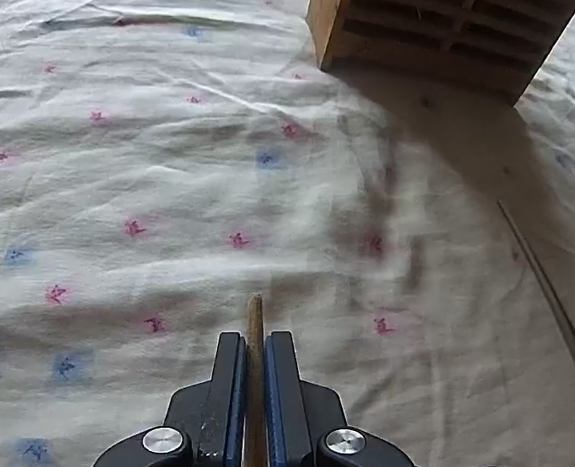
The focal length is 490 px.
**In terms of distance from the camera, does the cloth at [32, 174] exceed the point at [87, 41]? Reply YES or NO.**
NO

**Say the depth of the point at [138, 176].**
That's 192 mm.

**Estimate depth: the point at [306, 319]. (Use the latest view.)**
Looks like 175 mm.

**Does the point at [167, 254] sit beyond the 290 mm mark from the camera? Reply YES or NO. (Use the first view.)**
NO

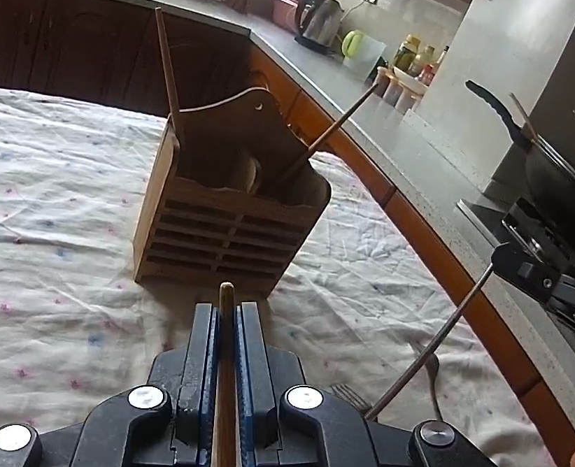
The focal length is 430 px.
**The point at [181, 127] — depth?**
Approximately 342 mm.

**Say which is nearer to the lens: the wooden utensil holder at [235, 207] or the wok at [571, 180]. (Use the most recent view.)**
The wooden utensil holder is closer to the camera.

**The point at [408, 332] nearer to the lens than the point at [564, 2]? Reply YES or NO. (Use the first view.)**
YES

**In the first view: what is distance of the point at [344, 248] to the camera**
196 mm.

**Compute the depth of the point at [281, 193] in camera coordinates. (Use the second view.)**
410 mm.

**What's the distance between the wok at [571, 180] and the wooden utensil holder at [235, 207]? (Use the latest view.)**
It comes to 639 mm.

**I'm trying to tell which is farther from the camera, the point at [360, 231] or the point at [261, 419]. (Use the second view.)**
the point at [360, 231]

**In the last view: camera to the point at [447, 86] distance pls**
1106 mm.

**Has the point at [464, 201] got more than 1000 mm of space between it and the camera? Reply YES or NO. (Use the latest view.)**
NO

